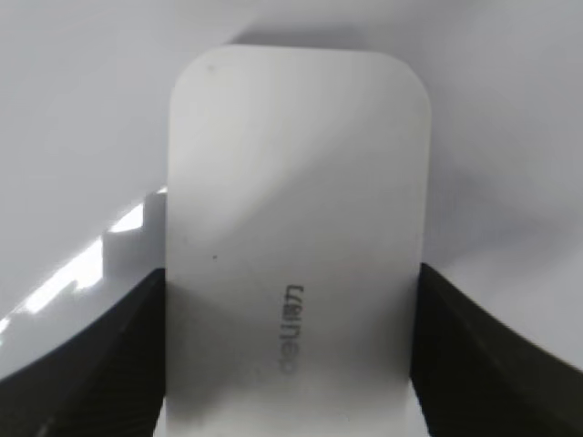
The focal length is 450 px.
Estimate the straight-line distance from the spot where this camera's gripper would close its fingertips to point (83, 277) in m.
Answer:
0.07

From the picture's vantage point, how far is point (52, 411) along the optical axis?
0.200 feet

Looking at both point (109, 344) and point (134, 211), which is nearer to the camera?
point (109, 344)

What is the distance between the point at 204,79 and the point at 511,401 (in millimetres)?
84

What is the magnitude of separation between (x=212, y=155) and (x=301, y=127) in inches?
0.84

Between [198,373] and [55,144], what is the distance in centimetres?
8.4

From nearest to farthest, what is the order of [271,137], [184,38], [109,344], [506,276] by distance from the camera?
[109,344] < [271,137] < [184,38] < [506,276]

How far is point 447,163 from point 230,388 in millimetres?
100

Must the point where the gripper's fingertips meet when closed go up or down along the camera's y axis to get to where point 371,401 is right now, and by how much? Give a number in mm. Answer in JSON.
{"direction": "down", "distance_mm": 23}

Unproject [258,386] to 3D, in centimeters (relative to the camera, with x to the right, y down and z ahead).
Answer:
(-0.8, 4.4, 10.6)

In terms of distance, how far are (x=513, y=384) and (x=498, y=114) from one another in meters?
0.11

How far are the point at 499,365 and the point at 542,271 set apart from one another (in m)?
0.11

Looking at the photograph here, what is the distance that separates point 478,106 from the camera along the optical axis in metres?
0.15

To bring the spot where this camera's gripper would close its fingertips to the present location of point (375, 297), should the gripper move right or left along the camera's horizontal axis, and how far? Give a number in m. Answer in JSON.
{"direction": "right", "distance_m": 0.021}

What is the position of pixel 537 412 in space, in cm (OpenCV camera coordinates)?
(3.3, 2.8, 6.1)

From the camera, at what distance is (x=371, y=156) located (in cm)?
10.3

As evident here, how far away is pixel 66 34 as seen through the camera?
13.4cm

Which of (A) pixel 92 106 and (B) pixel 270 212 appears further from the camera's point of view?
(A) pixel 92 106

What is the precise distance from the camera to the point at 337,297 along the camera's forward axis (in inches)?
4.11

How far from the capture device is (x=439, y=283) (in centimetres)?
10.5

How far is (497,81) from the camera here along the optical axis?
14.9 centimetres

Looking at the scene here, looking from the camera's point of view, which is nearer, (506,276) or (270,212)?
(270,212)

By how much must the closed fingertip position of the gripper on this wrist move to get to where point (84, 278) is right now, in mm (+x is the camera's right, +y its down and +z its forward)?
(-67, -1, 26)

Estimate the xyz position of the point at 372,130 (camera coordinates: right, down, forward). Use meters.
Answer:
(0.018, -0.016, 0.102)

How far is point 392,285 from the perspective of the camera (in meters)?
0.11

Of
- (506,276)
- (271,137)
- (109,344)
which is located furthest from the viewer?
(506,276)

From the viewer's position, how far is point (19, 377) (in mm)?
71
